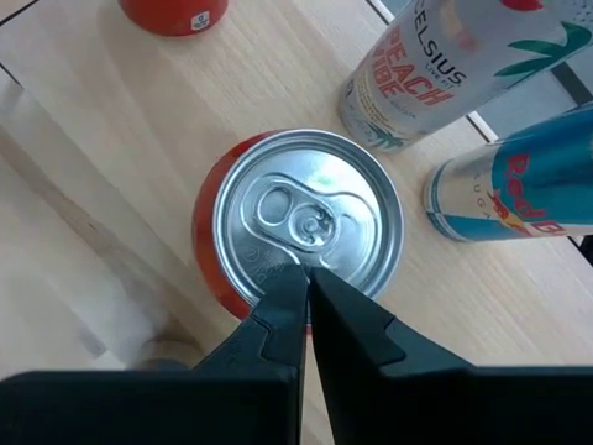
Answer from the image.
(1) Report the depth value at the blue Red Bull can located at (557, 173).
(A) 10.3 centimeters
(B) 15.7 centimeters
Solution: B
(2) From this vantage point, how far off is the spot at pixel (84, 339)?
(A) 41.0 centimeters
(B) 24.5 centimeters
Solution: B
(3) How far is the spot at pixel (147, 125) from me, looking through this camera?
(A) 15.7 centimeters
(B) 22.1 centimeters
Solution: B
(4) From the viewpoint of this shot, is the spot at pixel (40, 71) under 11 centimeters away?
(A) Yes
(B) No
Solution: B
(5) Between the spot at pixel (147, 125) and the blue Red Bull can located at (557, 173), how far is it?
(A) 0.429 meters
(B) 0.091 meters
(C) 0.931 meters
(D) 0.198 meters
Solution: D
